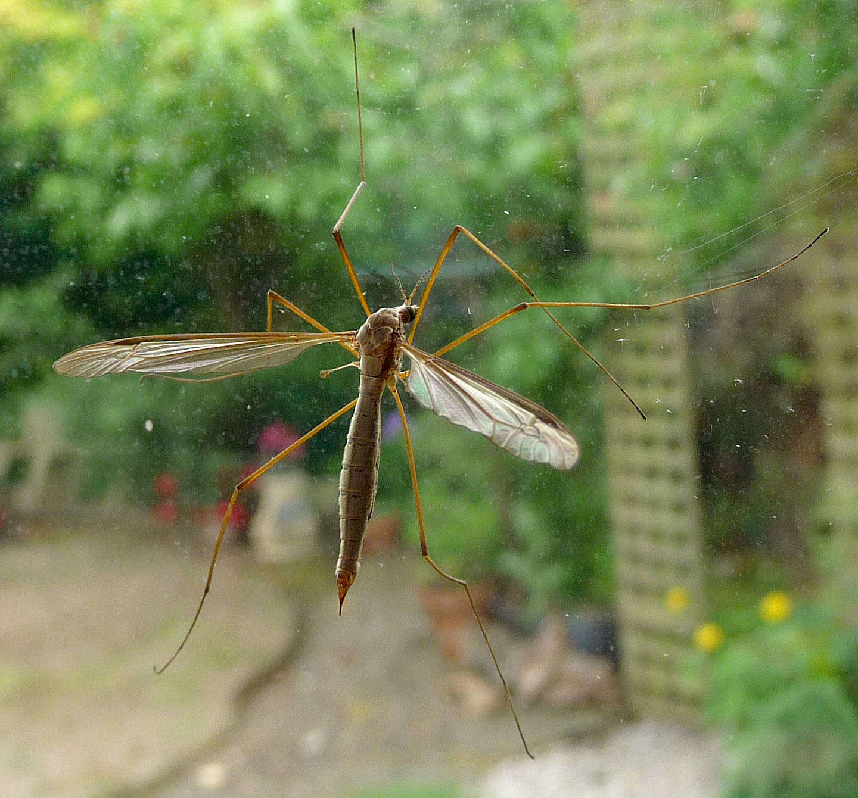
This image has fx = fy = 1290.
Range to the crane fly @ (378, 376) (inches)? I'd say 3.9in.
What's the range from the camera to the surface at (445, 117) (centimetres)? 11.1cm or so.
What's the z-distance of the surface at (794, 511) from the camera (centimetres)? Close to 11.3cm.
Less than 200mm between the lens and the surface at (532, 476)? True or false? True.
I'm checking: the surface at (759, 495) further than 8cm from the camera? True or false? True.
